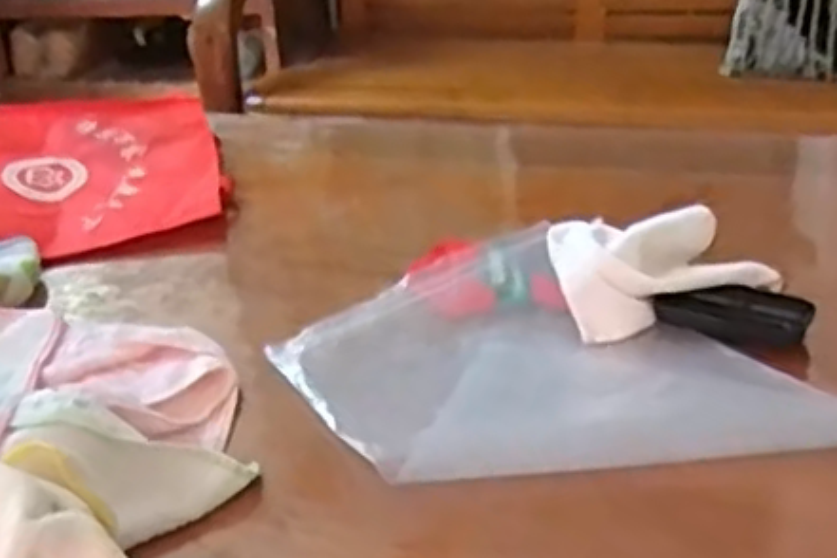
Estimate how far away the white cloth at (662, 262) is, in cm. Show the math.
Edge pixels: (580, 336), (780, 274)
Real size ≈ 16.8 cm
Size in the image = √((780 - 580)² + (336 - 274)²) = 209 px
Focal length ≈ 1060 px
Distance = focal length × real size / size in the image = 1060 × 16.8 / 209 = 85.2 cm
